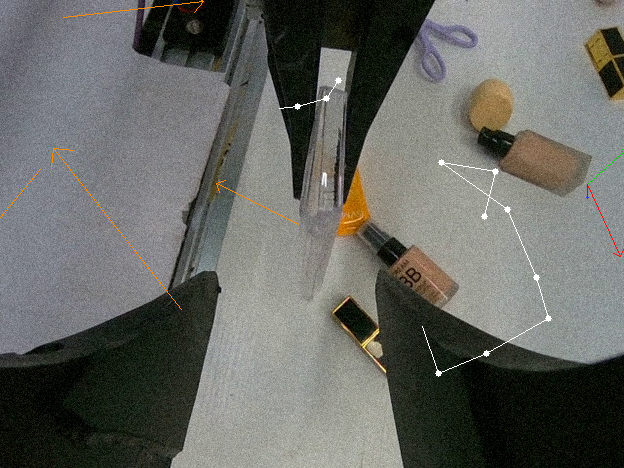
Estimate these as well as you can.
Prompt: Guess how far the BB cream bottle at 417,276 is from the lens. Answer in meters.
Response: 0.315

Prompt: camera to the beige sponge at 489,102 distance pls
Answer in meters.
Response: 0.364

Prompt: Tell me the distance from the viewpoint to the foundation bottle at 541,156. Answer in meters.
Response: 0.350

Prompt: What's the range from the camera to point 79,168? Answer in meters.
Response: 0.384

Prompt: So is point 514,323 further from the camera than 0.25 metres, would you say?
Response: yes

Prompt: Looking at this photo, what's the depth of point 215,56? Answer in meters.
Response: 0.427

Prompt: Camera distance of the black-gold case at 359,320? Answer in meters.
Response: 0.317

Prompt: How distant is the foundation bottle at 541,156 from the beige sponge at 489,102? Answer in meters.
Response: 0.070

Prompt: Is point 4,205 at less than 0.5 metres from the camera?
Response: yes

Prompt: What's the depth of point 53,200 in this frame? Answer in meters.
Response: 0.374

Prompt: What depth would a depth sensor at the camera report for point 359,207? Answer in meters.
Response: 0.354

